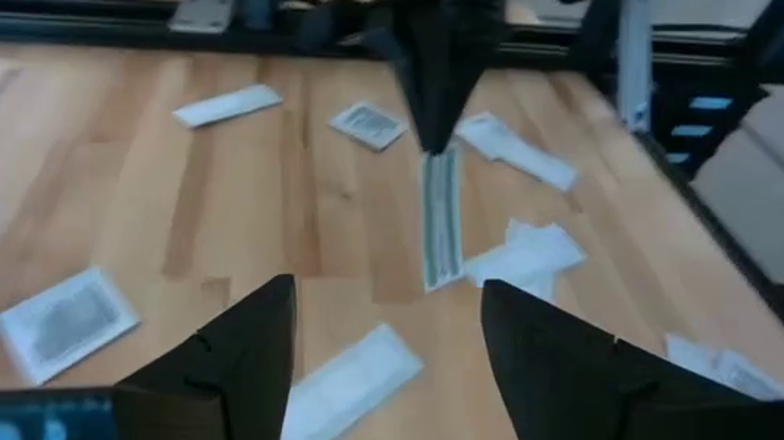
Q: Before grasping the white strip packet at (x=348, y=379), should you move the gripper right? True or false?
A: False
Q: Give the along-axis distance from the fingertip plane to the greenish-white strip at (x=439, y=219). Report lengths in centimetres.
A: Approximately 17.4cm
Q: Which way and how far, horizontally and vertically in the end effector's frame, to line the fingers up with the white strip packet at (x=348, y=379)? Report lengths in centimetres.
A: Left by 1.2cm, down by 11.5cm
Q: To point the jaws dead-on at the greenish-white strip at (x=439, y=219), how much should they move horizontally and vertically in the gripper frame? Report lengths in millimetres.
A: Right by 42mm, down by 45mm
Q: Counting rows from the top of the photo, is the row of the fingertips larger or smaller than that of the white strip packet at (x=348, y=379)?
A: Smaller
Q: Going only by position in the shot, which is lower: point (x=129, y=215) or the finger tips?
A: The finger tips
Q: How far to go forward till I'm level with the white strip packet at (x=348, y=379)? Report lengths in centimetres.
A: Approximately 11.4cm
